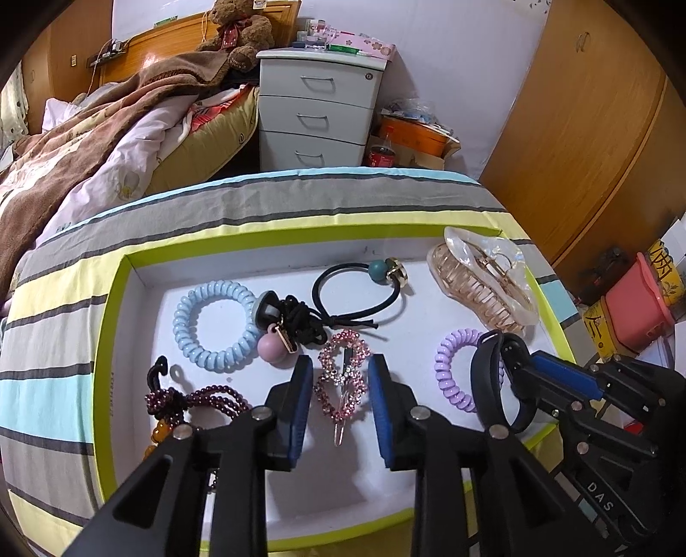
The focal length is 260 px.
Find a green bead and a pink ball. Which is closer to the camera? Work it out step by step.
Green bead: pixel (377, 269), depth ≈ 16.4 cm
Pink ball: pixel (272, 351), depth ≈ 12.4 cm
Depths: 12.4 < 16.4
Closer: pink ball
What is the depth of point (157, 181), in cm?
45.3
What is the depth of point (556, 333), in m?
0.140
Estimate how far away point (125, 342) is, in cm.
10.9
